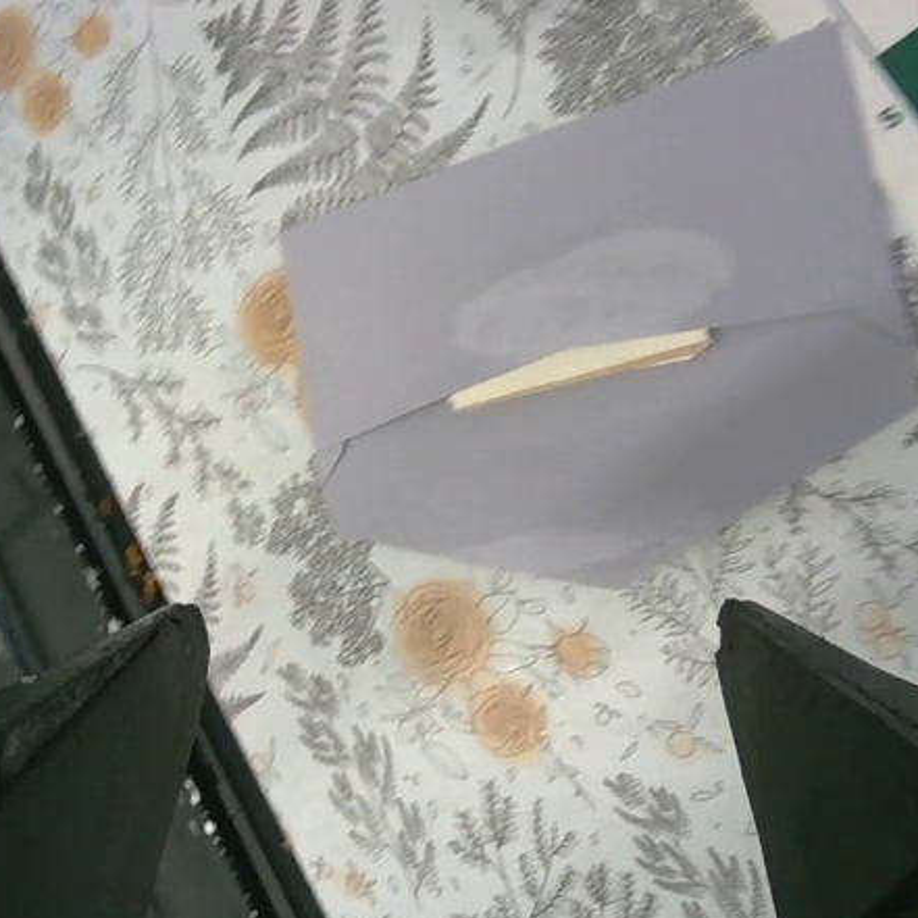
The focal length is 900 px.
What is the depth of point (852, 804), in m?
0.098
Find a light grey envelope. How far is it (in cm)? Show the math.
Position in the image: (673, 217)
Endpoints: (319, 457), (889, 240)
Size in pixels = sqrt((889 - 319)^2 + (457 - 240)^2) = 610 px
Actual size: about 21.9 cm
Distance from the camera = focal length * actual size / size in pixels = 900 * 21.9 / 610 = 32.3 cm
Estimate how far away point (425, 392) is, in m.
0.346
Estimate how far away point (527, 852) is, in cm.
33.6
